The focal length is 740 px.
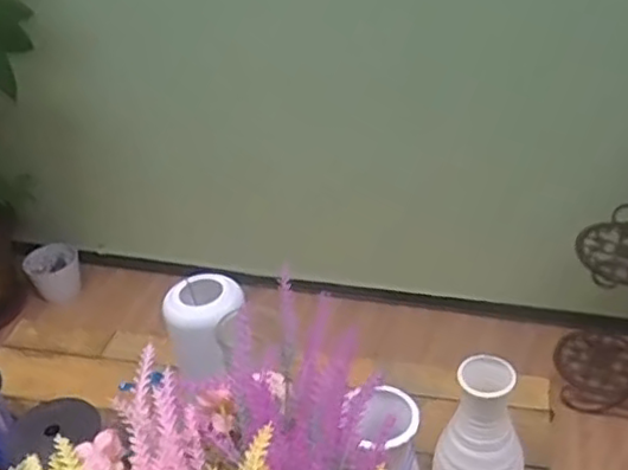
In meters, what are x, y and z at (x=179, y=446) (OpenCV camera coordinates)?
(-0.084, 0.133, 0.469)

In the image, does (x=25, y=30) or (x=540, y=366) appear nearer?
(x=25, y=30)

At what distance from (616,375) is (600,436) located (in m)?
0.206

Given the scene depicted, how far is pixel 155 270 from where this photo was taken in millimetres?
2545

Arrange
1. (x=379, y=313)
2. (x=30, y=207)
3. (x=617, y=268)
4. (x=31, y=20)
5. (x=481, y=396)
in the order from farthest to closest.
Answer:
(x=30, y=207) > (x=379, y=313) > (x=31, y=20) > (x=617, y=268) > (x=481, y=396)

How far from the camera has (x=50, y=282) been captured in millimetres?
2453

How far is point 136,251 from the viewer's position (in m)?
2.601

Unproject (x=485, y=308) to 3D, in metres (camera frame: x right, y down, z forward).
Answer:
(0.521, 0.223, 2.223)

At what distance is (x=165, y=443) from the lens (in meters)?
0.461

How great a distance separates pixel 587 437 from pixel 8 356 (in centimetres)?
139.1

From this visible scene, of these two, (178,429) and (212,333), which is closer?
(178,429)

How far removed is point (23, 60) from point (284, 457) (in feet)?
6.070

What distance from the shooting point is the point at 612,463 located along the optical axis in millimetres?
1760

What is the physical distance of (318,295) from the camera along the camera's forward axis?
227.0 cm

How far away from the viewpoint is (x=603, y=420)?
188.1 cm

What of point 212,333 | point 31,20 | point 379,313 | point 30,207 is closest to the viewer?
point 212,333

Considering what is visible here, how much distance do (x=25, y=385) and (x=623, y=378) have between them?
60.51 inches

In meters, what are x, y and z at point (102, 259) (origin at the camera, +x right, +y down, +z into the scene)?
(-0.711, 0.086, 2.571)

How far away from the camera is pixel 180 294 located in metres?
0.910

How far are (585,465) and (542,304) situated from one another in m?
0.532

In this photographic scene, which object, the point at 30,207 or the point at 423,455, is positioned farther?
the point at 30,207

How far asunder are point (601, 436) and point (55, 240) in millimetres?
1883

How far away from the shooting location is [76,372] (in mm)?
1103
